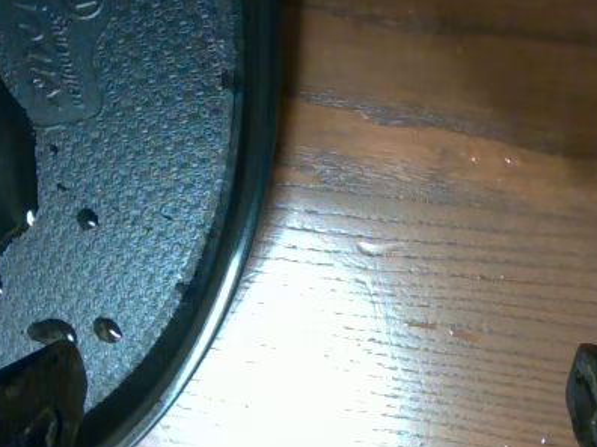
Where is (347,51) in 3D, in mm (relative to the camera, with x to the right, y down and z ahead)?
(14, -48, 135)

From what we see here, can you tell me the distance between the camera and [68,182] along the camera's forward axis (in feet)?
0.519

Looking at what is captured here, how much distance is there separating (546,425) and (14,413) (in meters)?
0.149

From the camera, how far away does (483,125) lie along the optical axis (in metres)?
0.133

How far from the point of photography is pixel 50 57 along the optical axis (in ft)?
0.485

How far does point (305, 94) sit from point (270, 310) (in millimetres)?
70

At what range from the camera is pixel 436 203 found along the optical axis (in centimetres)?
14.2

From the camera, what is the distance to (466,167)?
0.450 feet

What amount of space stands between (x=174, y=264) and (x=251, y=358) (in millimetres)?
41

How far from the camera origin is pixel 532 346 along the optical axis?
0.486 feet

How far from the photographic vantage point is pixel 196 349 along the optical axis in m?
0.161

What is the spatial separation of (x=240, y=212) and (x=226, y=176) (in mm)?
11

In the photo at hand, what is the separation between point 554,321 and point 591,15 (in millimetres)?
87

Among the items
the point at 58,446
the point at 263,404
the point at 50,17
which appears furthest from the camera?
the point at 263,404

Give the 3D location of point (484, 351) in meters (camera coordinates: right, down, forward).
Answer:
(0.058, 0.040, 0.151)

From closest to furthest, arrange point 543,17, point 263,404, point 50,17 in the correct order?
1. point 543,17
2. point 50,17
3. point 263,404

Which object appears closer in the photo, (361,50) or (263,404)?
(361,50)

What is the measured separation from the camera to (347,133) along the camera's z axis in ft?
0.462

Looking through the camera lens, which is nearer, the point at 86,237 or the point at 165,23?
the point at 165,23

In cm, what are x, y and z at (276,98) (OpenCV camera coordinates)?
(-0.6, -3.5, 13.7)

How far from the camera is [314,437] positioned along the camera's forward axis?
172 mm

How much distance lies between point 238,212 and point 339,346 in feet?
0.181

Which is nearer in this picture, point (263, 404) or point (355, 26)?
point (355, 26)
